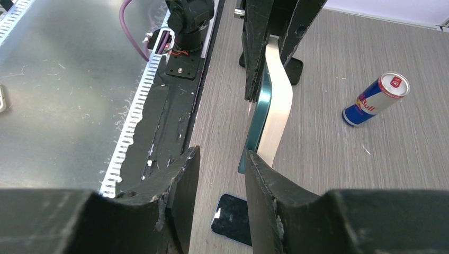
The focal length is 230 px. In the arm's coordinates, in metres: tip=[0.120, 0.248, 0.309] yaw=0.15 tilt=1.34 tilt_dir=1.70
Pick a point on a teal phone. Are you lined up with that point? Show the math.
Teal phone: at (258, 124)
Where the gripper would land if it went straight down: (207, 208)
Offset right in the picture: about 0.021 m
Offset up in the picture: about 0.013 m
Picture right, in the arm's axes = (cos(yaw), sin(yaw)) = (cos(0.15), sin(0.15)) = (0.989, 0.149)
Picture up, in the arm's axes = (-sin(yaw), cos(yaw)) = (-0.149, 0.989)
Move = offset right * picture right + offset up * picture up = 0.021 * (0.989, 0.149) + 0.013 * (-0.149, 0.989) = (0.019, 0.016) m
New position = tip + move = (0.120, 0.248) + (0.019, 0.016) = (0.139, 0.264) m
Length of the move = sqrt(0.019^2 + 0.016^2) = 0.025 m
Lined up (within 0.02 m)? 0.025 >= 0.02, so no
